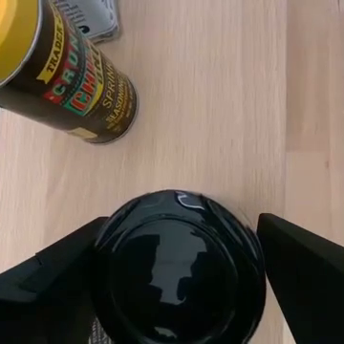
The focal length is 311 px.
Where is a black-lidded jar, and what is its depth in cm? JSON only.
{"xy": [178, 263], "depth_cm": 7.3}
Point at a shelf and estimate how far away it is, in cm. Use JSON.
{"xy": [236, 114], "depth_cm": 17.6}
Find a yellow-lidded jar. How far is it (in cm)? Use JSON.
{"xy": [9, 52], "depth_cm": 9.8}
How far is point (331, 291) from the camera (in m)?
0.069
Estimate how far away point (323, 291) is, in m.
0.072
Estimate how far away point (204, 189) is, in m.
0.177
